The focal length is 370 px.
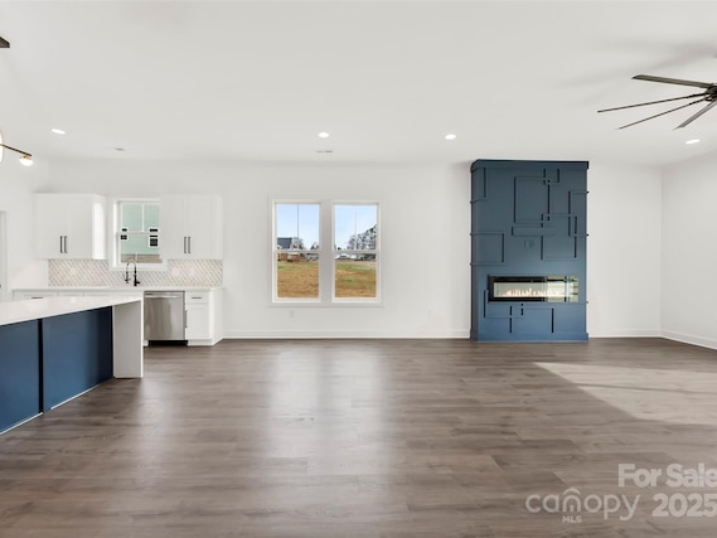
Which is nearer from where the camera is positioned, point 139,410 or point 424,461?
point 424,461

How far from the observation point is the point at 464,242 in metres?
6.20

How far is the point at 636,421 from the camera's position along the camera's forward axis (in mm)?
2852

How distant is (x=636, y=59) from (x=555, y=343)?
4.07m

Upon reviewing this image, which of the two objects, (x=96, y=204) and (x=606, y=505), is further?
(x=96, y=204)

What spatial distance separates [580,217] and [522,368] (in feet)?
10.3

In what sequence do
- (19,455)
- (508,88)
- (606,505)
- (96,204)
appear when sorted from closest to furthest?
(606,505) → (19,455) → (508,88) → (96,204)

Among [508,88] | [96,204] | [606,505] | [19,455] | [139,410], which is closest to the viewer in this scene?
[606,505]

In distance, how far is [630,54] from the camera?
9.68 ft

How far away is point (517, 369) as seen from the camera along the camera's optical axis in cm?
425

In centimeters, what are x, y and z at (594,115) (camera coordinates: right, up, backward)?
(260, 170, -417)

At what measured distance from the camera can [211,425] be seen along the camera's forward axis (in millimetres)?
2676

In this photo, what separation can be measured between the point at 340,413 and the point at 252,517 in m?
1.27

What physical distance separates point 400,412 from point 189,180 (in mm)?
5027

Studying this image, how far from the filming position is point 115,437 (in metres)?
2.45

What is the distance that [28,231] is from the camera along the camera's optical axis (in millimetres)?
5458

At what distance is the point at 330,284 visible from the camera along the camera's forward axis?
610 cm

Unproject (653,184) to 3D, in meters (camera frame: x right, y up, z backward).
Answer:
(4.95, 1.42, -6.37)

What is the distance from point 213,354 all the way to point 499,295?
4422 millimetres

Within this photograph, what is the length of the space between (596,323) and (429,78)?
17.1ft

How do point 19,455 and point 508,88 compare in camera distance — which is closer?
point 19,455

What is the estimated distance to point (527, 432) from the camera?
8.61 ft

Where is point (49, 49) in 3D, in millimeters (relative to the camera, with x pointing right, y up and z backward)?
(-2364, 1677, -2724)
